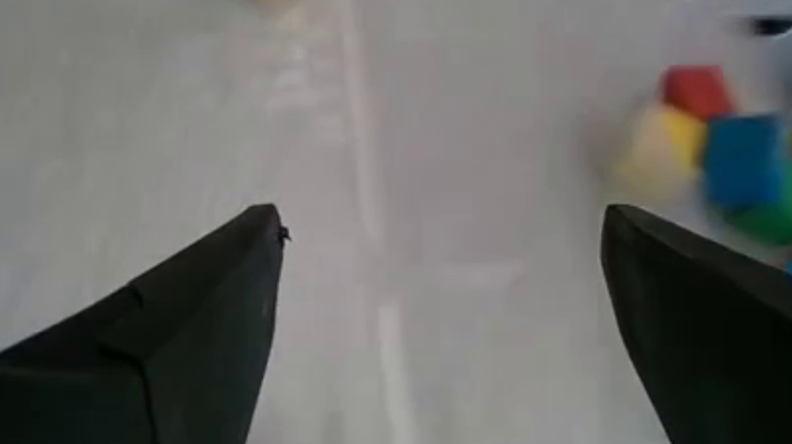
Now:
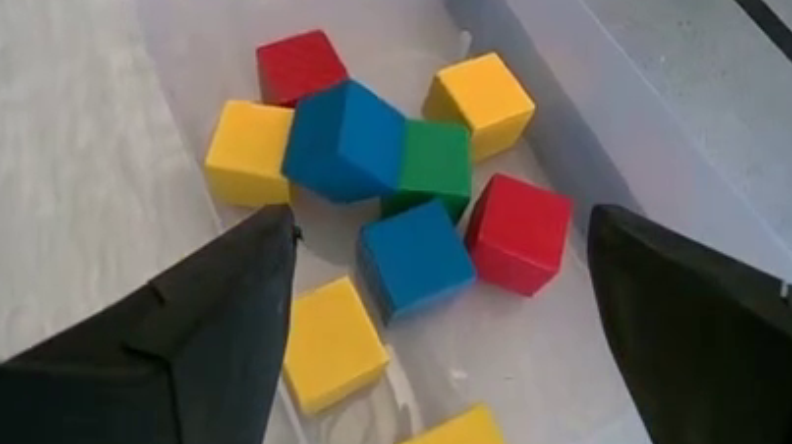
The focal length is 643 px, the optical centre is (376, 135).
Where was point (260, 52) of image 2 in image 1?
[672, 69]
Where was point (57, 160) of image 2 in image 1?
[483, 106]
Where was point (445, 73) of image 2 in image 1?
out of view
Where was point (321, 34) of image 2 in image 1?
[720, 70]
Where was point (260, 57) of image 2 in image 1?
[671, 74]
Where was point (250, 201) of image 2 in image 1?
[642, 182]
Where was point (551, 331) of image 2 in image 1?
out of view
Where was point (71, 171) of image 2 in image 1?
[493, 118]
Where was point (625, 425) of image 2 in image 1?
out of view
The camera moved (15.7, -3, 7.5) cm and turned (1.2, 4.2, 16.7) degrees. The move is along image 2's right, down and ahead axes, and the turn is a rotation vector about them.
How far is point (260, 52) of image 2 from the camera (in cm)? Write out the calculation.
Match in image 1: (672, 69)
Lens distortion: small
With the camera's turn undone = (672, 69) rotated by (-1.2, -4.2, -16.7) degrees = (588, 11)
Shift in x = 588 - 260 = 328 px
Pixels from centre = 588 - 376 = 212 px
Depth = (focal length * move right - pixels from centre * move ahead) / shift = (643 * 15.7 - 212 * 7.5) / 328 = (10095.1 - 1590) / 328 = 8505.1 / 328 = 25.9 cm
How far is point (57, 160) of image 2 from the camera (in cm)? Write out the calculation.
Match in image 1: (483, 106)
Lens distortion: small
With the camera's turn undone = (483, 106) rotated by (-1.2, -4.2, -16.7) degrees = (425, 97)
Shift in x = 425 - 57 = 368 px
Pixels from centre = 425 - 376 = 49 px
Depth = (focal length * move right - pixels from centre * move ahead) / shift = (643 * 15.7 - 49 * 7.5) / 368 = (10095.1 - 367.5) / 368 = 9727.6 / 368 = 26.4 cm
